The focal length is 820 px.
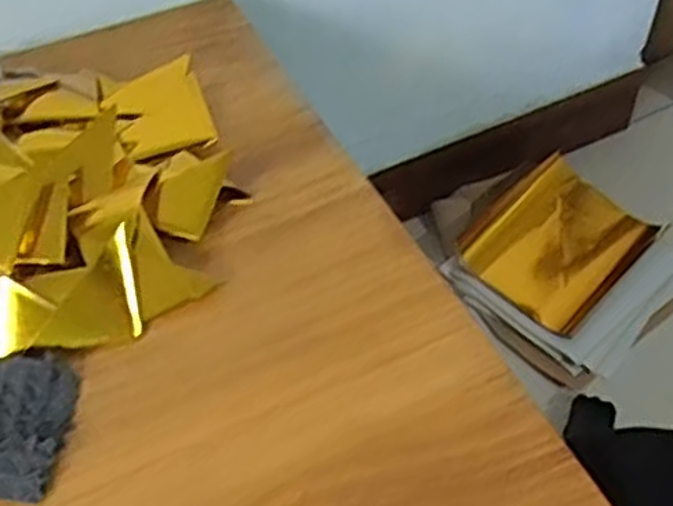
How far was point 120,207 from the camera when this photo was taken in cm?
55.1

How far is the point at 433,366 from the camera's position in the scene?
49.2 cm

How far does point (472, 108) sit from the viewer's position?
114.8cm

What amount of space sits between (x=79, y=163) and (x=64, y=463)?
0.213 m

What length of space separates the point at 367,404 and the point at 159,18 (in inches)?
17.15

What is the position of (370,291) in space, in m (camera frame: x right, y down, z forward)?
(0.022, 0.025, 0.526)

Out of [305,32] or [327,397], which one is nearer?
[327,397]

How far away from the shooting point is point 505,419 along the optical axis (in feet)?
1.537

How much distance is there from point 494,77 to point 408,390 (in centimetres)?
75.4

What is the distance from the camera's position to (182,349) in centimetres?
50.7

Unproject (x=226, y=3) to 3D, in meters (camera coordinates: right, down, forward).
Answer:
(-0.101, -0.231, 0.755)

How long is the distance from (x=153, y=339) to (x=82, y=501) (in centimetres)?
10.7

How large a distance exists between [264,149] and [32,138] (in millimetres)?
173

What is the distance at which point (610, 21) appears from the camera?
1.115m

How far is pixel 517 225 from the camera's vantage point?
1172 mm

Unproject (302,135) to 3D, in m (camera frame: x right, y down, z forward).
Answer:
(-0.027, -0.093, 0.648)

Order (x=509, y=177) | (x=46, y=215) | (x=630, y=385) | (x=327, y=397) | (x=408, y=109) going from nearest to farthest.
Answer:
(x=327, y=397) → (x=46, y=215) → (x=630, y=385) → (x=408, y=109) → (x=509, y=177)

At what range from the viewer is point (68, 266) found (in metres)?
0.531

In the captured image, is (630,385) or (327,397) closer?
(327,397)

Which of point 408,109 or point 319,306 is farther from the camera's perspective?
point 408,109

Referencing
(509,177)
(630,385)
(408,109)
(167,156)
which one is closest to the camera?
(167,156)

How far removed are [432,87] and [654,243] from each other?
37.0 centimetres

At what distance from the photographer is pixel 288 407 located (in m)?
0.477
